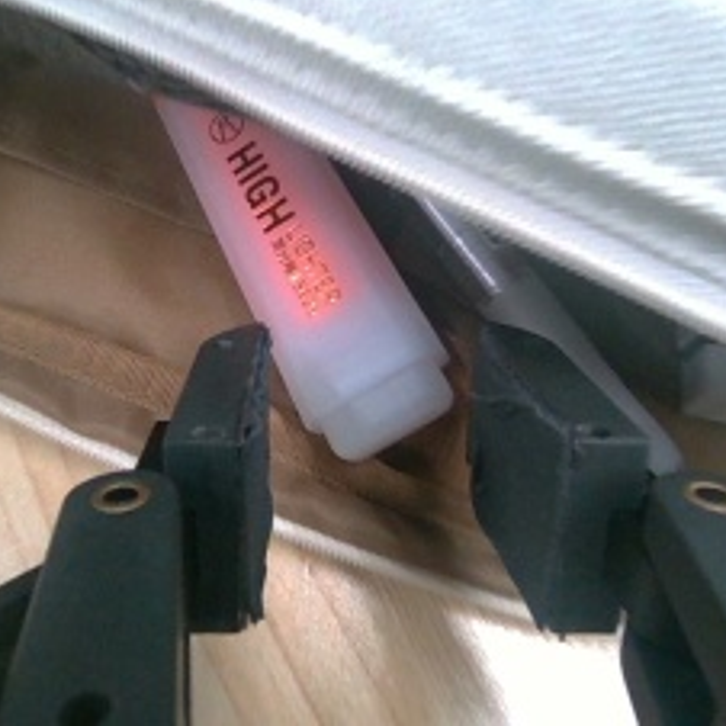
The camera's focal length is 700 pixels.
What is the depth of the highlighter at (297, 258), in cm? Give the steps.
Actual size ≈ 2.0 cm
Endpoints: (241, 287), (368, 224)
Size in pixels = √((368 − 241)² + (287 − 224)²) = 142 px
Depth = focal length × actual size ÷ size in pixels = 700 × 2.0 ÷ 142 = 9.9 cm
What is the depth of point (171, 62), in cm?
8.6
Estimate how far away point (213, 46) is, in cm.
8.2
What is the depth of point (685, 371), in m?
0.124
